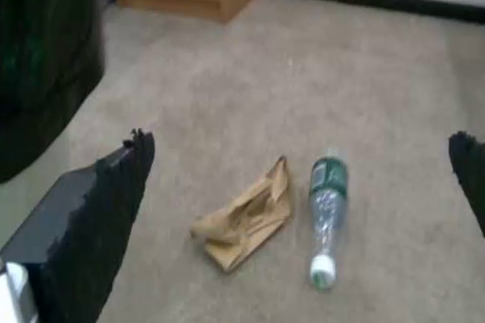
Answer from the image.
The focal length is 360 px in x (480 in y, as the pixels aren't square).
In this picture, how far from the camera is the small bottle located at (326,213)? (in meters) Maybe 0.504 meters.
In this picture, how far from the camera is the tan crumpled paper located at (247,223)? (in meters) Maybe 0.500 meters.
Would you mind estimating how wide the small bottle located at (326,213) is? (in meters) 0.045 meters
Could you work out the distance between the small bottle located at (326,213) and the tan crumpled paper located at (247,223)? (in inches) Roughly 4.4 inches in a straight line.
